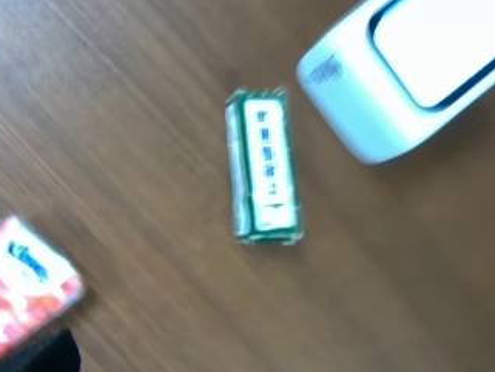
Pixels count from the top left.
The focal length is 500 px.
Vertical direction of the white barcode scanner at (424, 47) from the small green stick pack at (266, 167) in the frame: up
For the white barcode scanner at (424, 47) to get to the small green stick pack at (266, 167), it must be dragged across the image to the left.
